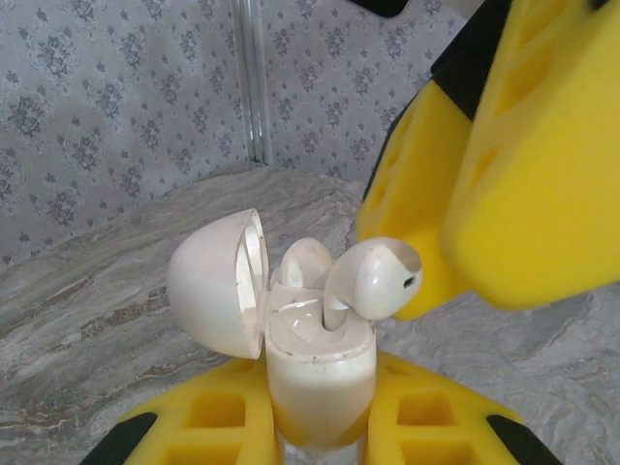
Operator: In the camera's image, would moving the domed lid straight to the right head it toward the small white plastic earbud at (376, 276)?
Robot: Yes
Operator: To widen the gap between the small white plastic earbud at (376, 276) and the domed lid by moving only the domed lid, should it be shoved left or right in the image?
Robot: Left
